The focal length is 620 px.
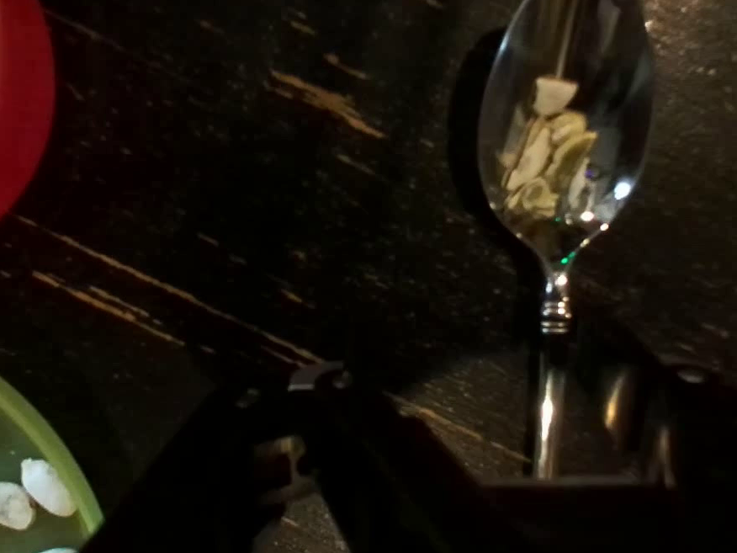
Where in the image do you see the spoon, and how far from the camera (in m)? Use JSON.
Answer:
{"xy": [555, 236], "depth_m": 0.157}

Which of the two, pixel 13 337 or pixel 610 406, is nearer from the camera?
pixel 610 406

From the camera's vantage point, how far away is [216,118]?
16.4cm

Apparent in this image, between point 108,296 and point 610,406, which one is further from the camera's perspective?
point 108,296

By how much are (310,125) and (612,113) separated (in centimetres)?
7.6

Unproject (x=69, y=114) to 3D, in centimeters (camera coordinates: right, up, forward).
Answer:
(-8.0, 4.3, 16.4)

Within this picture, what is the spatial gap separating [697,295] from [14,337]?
0.189m

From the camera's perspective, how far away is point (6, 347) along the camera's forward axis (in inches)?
6.75

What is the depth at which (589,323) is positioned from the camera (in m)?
0.162

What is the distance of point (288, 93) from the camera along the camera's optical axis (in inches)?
6.44

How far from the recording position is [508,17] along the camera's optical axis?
16.1 centimetres

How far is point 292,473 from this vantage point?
0.117 metres

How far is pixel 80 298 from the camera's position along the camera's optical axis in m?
0.170

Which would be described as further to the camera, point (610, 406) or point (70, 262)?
point (70, 262)

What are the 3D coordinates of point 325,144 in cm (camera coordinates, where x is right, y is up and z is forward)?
(-1.2, 3.5, 16.5)

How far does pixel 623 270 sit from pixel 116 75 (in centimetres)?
14.6

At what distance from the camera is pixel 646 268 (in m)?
0.168

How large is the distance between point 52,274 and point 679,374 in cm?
15.8
